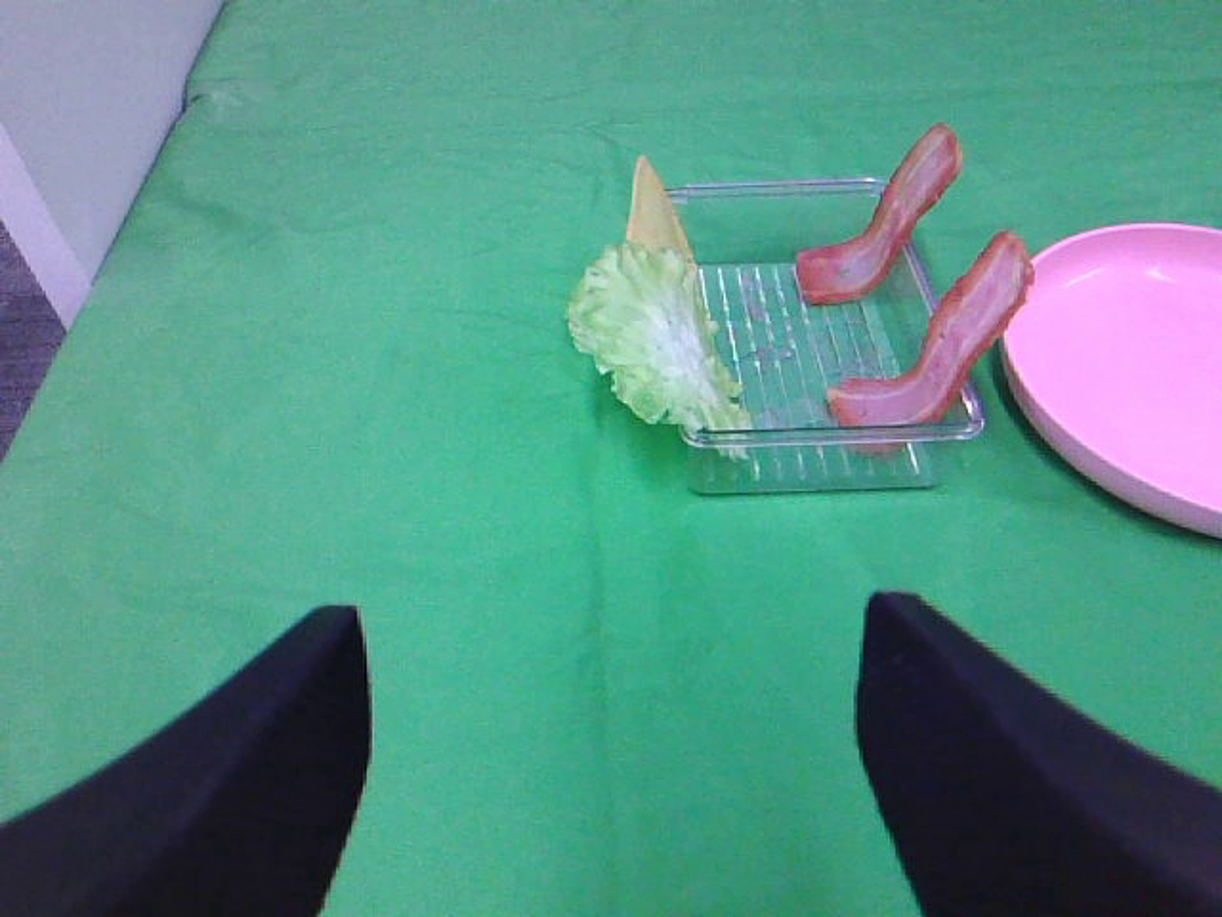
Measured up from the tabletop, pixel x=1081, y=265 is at 2.1 cm.
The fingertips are 25.1 cm off the tabletop.
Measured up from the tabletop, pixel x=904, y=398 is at 2.0 cm.
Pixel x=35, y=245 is 2.9 cm above the tabletop.
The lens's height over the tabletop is 36.1 cm.
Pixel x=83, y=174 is 4.0 cm above the tabletop.
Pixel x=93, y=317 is 0.0 cm above the tabletop.
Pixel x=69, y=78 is 8.3 cm above the tabletop.
